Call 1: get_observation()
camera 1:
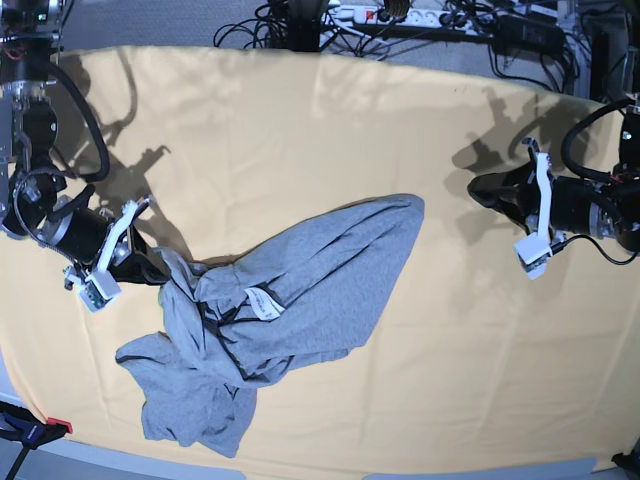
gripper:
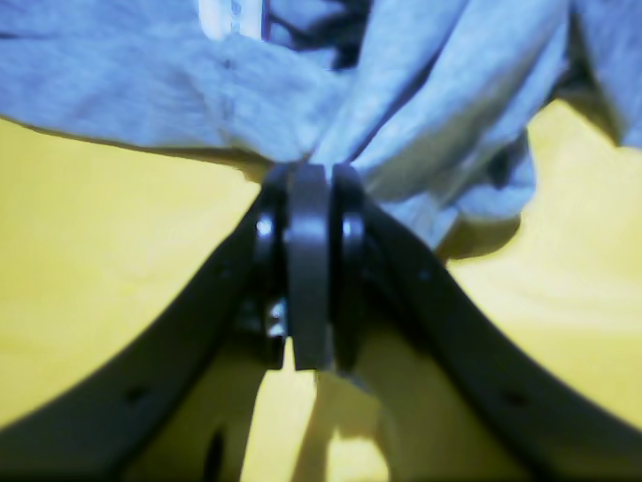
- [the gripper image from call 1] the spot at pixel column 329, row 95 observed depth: 0.22 m
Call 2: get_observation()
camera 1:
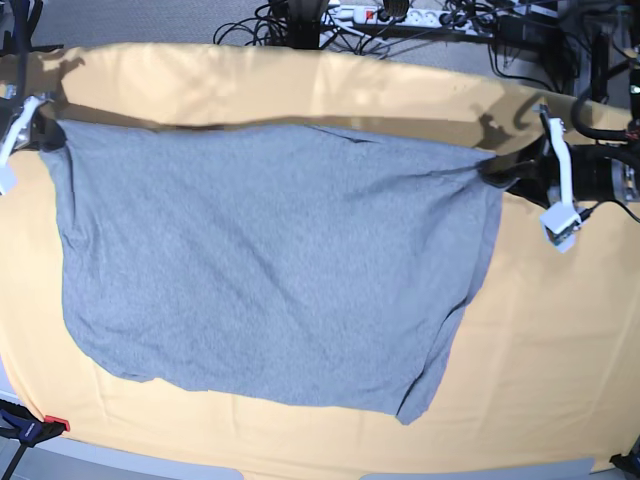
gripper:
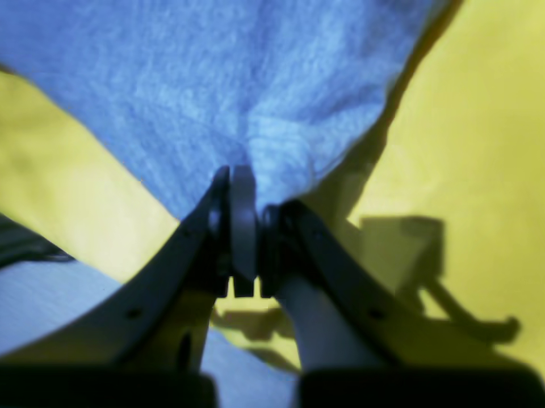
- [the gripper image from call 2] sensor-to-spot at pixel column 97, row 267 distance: 0.22 m
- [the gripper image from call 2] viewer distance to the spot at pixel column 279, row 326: 0.21 m
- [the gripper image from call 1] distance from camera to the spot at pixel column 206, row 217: 0.23 m
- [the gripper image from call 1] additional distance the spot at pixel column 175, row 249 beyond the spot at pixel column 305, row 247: 0.14 m
